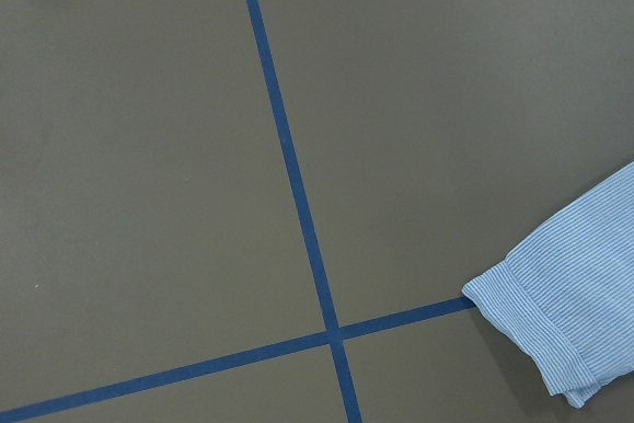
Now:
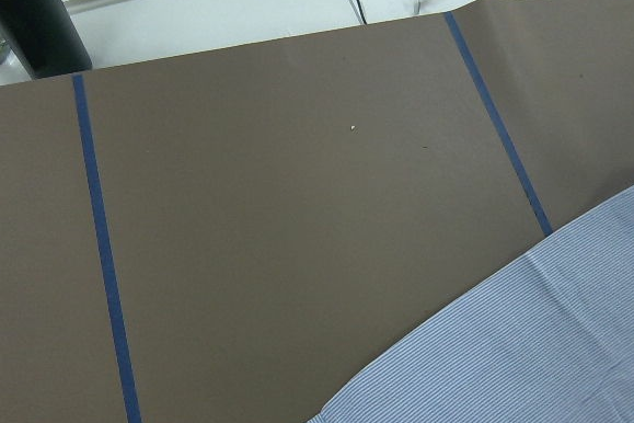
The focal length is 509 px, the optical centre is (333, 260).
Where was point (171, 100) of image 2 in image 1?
out of view
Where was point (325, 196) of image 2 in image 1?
[504, 35]
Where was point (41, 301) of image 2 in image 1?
[217, 147]
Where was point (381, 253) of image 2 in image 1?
[569, 96]
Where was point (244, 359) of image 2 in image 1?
[422, 206]
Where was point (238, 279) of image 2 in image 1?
[412, 125]
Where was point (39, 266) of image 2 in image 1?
[213, 113]
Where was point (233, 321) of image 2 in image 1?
[409, 167]
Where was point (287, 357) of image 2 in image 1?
[467, 204]
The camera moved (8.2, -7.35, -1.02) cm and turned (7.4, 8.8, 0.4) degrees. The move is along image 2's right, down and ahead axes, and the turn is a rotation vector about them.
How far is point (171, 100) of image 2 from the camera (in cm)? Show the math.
Same point in image 1: out of view, so can't triangulate
Depth by eye ≈ 50.1 cm
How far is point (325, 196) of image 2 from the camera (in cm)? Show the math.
Same point in image 1: (504, 35)
Lens distortion: small
Without the rotation = (504, 35) rotated by (-7.4, -8.8, -0.4) degrees = (414, 116)
Shift in x = 414 − 325 = 89 px
Pixels from centre = 414 − 333 = 81 px
Depth = (focal length × move right − pixels from centre × move ahead) ÷ shift = (509 × 8.2 − 81 × (-1.02)) ÷ 89 = (4173.8 − (-82.62)) ÷ 89 = 4256.42 ÷ 89 = 47.8 cm
